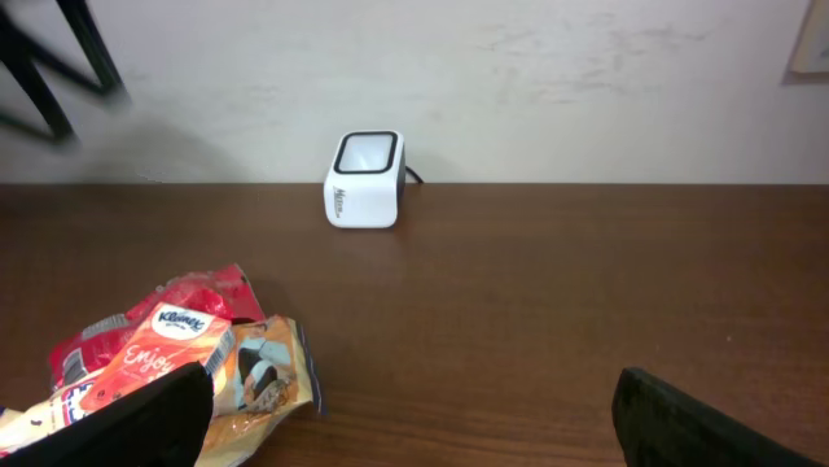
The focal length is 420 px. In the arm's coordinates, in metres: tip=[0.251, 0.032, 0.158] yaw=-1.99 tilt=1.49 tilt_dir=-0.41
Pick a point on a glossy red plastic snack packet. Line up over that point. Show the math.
Glossy red plastic snack packet: pixel (211, 292)
Where the gripper would land: below the picture
Offset right in the picture: about -0.171 m
Offset up in the picture: about 0.202 m
Picture right, in the arm's axes = (cos(yaw), sin(yaw)) = (cos(-1.99), sin(-1.99)) = (-0.407, -0.913)
Picture up, in the arm's axes = (-sin(yaw), cos(yaw)) = (0.913, -0.407)
Move = offset right * picture right + offset up * picture up = -0.171 * (-0.407, -0.913) + 0.202 * (0.913, -0.407) = (0.254, 0.074) m
Goal = tip + move = (0.251, 0.032) + (0.254, 0.074) = (0.505, 0.106) m
Length of the move = sqrt(0.254^2 + 0.074^2) = 0.265 m
Lined up already (within 0.02 m)? 0.265 >= 0.02, so no
